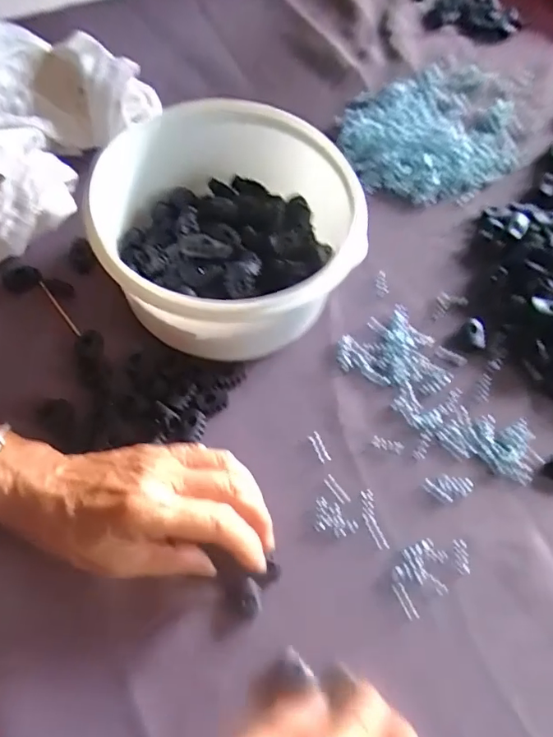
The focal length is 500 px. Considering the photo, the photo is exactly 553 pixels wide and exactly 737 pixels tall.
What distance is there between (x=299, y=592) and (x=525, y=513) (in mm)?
153

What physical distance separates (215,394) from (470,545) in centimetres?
18.5

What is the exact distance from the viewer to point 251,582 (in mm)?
272

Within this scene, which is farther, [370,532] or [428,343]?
[428,343]

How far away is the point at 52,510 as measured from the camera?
237 mm

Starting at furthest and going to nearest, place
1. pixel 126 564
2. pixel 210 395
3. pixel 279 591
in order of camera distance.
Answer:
pixel 210 395
pixel 279 591
pixel 126 564

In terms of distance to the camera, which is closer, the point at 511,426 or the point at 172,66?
the point at 511,426

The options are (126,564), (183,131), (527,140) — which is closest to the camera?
(126,564)

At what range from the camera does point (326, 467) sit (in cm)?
31.8

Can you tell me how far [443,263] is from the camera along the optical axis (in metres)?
0.410

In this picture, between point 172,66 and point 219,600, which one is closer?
point 219,600

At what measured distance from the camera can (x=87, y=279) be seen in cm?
37.6

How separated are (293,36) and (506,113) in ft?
0.684

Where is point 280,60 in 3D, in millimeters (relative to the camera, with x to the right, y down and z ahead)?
(0, -268, 514)

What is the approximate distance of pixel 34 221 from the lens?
14.53 inches

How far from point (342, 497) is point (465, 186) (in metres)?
0.280

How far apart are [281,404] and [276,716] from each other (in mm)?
184

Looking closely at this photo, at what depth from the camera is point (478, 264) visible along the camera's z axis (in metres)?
0.402

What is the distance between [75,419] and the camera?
31.4cm

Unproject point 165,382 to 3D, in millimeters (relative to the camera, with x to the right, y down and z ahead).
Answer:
(-75, 15, 330)

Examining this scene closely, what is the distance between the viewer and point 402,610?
277 millimetres

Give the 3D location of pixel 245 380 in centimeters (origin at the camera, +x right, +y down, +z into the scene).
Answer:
(-2.3, 1.5, 34.0)

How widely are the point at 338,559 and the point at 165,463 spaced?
12.1cm
